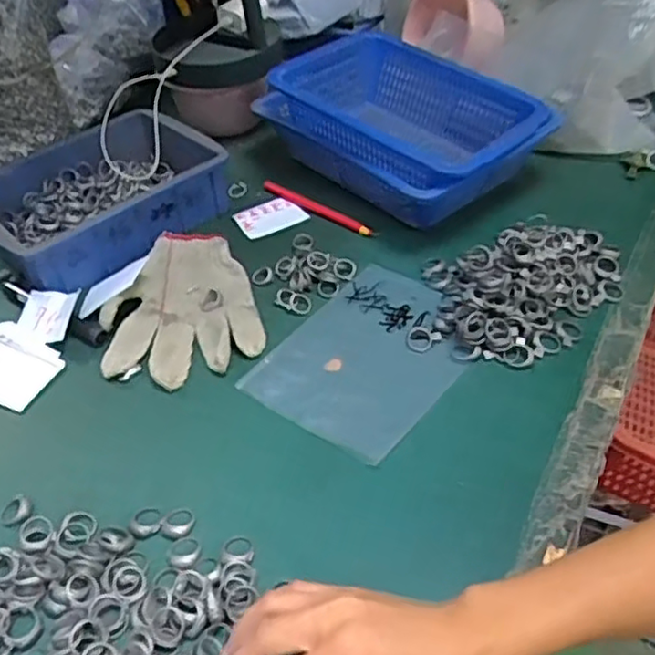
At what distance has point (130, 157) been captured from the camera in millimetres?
836

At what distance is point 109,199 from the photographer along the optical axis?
0.747 meters

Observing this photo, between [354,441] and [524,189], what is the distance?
40.6 cm

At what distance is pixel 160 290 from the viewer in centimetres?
64.4

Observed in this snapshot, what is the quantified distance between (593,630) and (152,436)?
34.1cm

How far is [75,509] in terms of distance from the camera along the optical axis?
48.5 centimetres

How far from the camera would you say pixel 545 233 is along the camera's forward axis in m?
0.644

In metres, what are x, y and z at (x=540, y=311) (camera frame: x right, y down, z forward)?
(0.188, -0.014, 0.580)

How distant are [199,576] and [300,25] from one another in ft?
2.753

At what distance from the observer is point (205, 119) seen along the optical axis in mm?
891

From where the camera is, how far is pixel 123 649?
0.395m

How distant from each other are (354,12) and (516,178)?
46.7cm

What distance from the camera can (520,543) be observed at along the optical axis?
454 millimetres

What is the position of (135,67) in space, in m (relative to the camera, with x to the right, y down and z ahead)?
(-0.298, -0.405, 1.019)

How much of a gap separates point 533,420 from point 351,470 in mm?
151

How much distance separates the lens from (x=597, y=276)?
0.623 metres

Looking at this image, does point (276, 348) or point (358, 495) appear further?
point (276, 348)

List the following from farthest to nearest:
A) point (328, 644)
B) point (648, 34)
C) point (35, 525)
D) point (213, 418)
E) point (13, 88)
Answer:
point (648, 34), point (13, 88), point (213, 418), point (35, 525), point (328, 644)

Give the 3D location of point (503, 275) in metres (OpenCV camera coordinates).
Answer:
(0.156, -0.047, 0.583)

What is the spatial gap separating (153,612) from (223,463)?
121 millimetres

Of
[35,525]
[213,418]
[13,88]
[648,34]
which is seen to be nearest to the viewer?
[35,525]

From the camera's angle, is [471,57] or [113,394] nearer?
[113,394]

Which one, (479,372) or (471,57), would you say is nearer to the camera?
(479,372)
